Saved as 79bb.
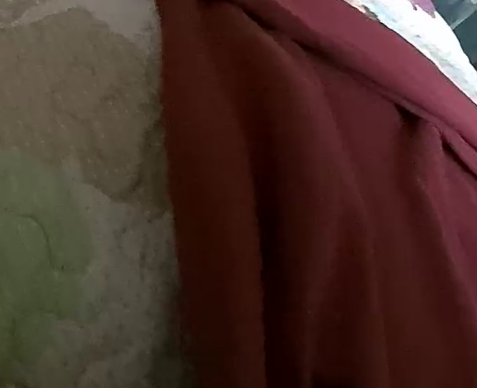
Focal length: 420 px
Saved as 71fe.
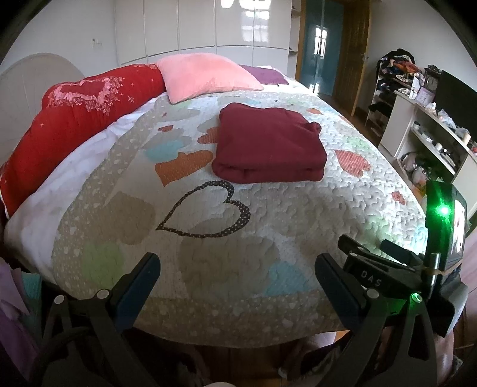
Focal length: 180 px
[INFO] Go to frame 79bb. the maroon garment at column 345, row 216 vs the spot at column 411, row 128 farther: The spot at column 411, row 128.
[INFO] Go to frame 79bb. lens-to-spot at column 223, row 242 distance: 12.5 cm.
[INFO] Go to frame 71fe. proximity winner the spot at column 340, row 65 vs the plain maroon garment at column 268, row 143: The plain maroon garment at column 268, row 143.
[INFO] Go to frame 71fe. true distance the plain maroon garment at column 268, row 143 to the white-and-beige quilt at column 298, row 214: 11.3 cm.
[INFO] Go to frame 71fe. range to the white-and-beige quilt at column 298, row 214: 25.0 cm.
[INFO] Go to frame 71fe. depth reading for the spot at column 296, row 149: 25.1 cm.
